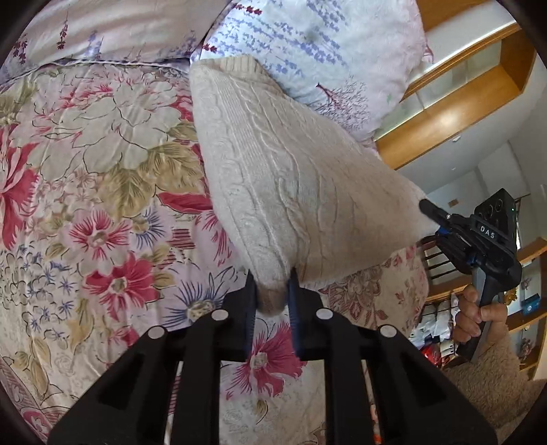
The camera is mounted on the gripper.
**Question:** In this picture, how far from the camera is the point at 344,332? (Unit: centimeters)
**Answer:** 6.8 centimeters

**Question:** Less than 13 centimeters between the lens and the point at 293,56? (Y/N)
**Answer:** N

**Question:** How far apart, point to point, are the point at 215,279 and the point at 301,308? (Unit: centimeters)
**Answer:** 7.1 centimeters

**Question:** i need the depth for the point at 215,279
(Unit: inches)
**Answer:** 5.3 inches

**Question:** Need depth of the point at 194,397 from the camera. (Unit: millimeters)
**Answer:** 40 millimeters

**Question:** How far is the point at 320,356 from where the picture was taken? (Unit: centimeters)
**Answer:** 6.7 centimeters

